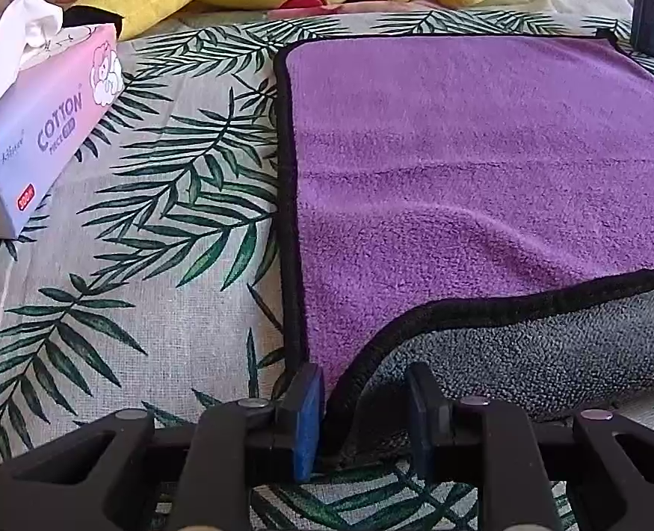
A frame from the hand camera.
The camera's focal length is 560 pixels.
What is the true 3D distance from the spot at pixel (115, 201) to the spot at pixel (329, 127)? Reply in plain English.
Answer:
Close to 0.117 m.
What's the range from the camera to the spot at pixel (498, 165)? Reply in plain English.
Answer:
Roughly 0.262 m from the viewpoint.
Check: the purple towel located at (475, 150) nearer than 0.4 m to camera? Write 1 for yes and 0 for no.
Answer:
1
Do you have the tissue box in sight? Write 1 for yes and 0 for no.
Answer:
1
